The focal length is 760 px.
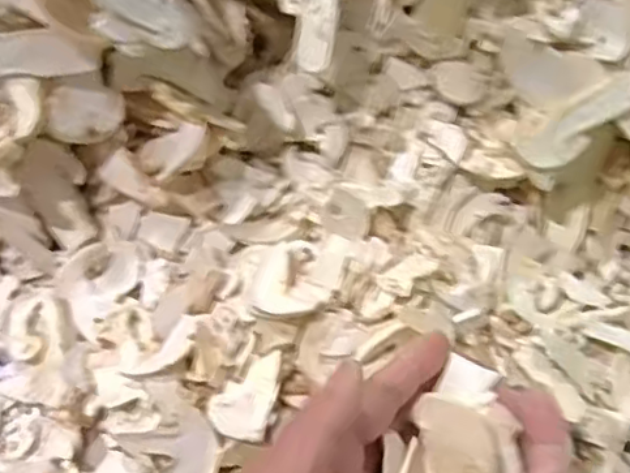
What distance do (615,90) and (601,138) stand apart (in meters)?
0.038

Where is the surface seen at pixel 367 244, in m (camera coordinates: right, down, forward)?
(0.033, 0.005, 0.472)

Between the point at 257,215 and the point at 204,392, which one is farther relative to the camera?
the point at 257,215

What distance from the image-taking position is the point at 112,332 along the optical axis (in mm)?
434

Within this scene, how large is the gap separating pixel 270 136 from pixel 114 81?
0.102m

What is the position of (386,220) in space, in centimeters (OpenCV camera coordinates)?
(4.5, -1.0, 47.6)

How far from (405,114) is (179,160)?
0.147 meters

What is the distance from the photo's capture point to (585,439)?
0.421 m

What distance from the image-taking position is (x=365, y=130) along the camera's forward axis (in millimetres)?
477

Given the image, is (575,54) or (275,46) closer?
(575,54)

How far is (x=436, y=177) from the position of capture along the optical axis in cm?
47.2

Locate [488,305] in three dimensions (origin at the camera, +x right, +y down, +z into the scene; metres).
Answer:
(0.104, 0.042, 0.455)

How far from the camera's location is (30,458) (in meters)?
0.415

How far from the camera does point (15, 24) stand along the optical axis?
1.439 ft

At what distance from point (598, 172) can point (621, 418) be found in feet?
0.516

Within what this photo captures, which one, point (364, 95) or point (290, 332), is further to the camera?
point (364, 95)

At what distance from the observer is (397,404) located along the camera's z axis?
34.3 cm

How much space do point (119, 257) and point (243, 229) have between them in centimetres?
7.7

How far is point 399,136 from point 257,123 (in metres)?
0.092

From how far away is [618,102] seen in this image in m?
0.450

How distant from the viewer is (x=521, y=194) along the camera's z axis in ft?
1.582
